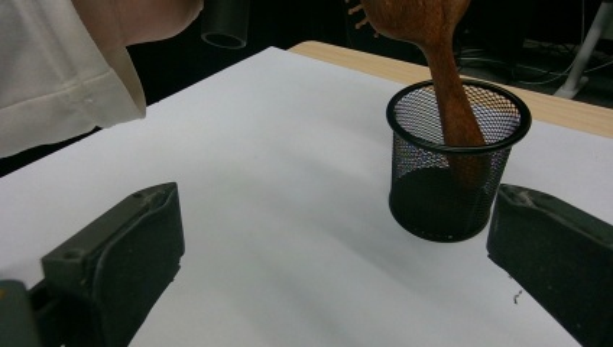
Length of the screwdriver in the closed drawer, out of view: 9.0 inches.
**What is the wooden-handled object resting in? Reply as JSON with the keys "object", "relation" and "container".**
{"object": "wooden-handled object", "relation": "in", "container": "mesh cup"}

**What's the distance from my viewpoint to the cup at 451,180, in m?**
about 0.206 meters

**Between the point at 191,158 and the point at 365,273, what's the distance, in m?**
about 0.254 meters

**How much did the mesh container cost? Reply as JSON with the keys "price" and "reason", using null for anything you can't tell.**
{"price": null, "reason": "I can't tell the price from the photo."}

**In three-dimensional space, how far apart are the cup at 451,180 and the point at 597,198, in m?**
about 0.152 meters

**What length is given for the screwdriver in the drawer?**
The screwdriver's length is given as 9.0 inches.

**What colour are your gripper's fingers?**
My gripper's fingers are black.

